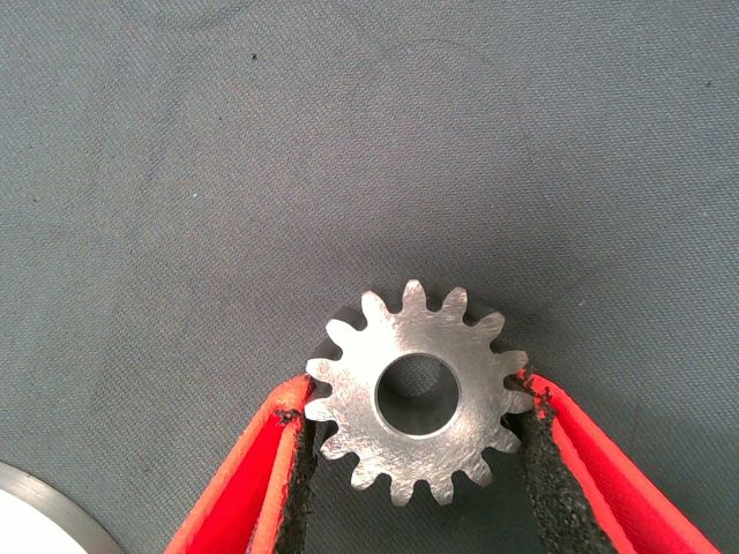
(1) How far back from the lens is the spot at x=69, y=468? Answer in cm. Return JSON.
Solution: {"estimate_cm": 10.8}
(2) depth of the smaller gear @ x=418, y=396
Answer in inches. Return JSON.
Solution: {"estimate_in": 3.7}
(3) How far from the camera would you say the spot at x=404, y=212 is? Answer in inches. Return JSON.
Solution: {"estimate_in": 4.2}
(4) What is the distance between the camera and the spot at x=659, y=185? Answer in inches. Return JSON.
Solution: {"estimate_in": 4.2}
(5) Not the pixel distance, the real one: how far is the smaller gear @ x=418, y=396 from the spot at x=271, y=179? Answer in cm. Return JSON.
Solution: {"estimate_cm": 6.1}
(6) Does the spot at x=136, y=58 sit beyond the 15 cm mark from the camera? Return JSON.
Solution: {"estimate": false}
